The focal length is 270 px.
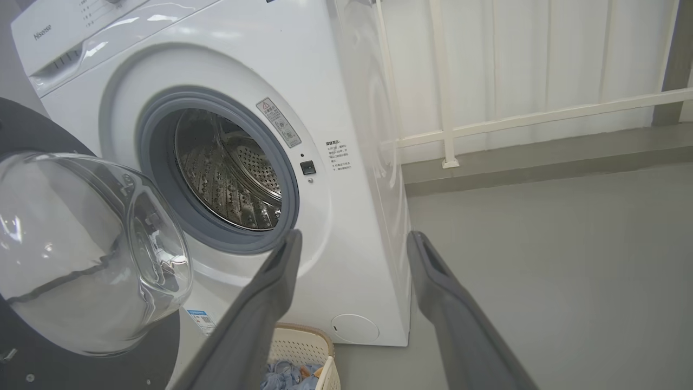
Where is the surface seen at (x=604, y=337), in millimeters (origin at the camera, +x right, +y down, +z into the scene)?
(504, 271, 485)

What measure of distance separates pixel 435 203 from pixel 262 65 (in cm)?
88.7

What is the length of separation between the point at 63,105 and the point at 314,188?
1.592 feet

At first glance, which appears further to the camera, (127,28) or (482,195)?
(482,195)

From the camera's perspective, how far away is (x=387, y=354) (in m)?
0.579

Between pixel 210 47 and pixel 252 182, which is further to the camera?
pixel 252 182

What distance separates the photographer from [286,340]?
1.898 ft

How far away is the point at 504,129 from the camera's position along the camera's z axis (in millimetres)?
1078

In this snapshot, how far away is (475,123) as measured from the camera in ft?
3.446

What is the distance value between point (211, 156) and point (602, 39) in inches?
50.79

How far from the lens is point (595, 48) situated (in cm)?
83.9

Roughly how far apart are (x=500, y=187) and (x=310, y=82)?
97.0 cm

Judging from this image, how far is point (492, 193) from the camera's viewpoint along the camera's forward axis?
3.334ft

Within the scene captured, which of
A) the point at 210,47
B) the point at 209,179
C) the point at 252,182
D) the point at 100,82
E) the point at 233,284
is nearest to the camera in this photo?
the point at 210,47

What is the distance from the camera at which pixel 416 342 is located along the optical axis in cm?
58.5

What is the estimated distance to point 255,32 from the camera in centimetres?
32.8

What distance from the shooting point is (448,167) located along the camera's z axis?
109.4 centimetres

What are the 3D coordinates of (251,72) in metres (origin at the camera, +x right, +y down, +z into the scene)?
(-0.128, -0.172, 0.368)

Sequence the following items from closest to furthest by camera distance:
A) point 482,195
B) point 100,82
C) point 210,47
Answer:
1. point 210,47
2. point 100,82
3. point 482,195

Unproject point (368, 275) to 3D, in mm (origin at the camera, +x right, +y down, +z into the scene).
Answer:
(45, 143, 482)

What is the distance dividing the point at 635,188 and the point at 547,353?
2.399 ft

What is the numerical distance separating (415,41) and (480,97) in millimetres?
322
